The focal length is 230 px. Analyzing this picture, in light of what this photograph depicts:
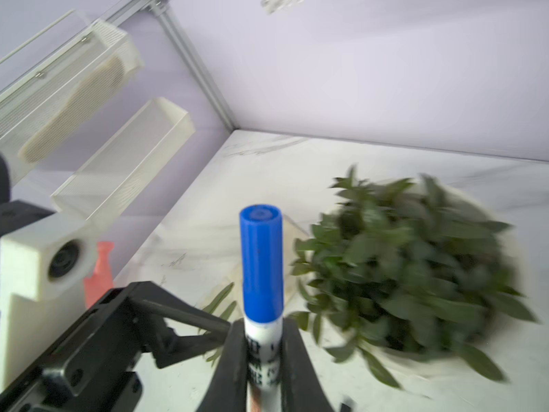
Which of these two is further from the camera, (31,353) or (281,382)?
(31,353)

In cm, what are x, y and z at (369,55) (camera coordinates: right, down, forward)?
(15.3, -23.0, 37.9)

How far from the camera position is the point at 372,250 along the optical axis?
16.1cm

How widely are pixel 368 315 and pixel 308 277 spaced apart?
6.0 centimetres

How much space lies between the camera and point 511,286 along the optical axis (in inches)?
6.93

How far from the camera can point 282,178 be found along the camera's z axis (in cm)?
54.8

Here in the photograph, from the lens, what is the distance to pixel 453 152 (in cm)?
40.7

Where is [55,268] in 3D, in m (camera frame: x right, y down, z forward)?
(-0.103, 0.027, 0.103)

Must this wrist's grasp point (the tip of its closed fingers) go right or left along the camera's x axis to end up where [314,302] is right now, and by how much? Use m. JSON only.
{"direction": "right", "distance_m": 0.039}

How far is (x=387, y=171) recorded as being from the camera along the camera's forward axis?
17.22 inches

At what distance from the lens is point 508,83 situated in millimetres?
310

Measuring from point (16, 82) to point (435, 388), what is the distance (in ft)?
2.60

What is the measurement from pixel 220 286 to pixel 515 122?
0.52 meters

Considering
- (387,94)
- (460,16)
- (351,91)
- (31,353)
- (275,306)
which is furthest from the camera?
(351,91)

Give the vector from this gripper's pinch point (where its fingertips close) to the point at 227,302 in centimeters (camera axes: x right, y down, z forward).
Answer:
(-7.8, 11.2, 31.6)

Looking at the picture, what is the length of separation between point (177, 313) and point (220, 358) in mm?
106

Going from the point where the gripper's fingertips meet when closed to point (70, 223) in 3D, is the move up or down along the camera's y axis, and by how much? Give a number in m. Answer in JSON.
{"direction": "up", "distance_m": 0.040}

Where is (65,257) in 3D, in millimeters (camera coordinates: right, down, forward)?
(-103, 24, 108)

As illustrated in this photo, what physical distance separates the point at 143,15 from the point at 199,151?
0.35m

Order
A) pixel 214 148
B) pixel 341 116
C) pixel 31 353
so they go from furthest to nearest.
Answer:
pixel 214 148
pixel 341 116
pixel 31 353

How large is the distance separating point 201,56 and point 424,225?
686mm

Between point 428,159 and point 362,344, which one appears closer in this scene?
point 362,344

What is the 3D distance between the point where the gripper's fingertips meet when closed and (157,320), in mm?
118

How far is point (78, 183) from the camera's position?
1.684ft

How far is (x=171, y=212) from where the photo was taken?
0.67m

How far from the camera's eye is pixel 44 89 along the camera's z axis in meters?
0.43

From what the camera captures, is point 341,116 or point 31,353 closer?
point 31,353
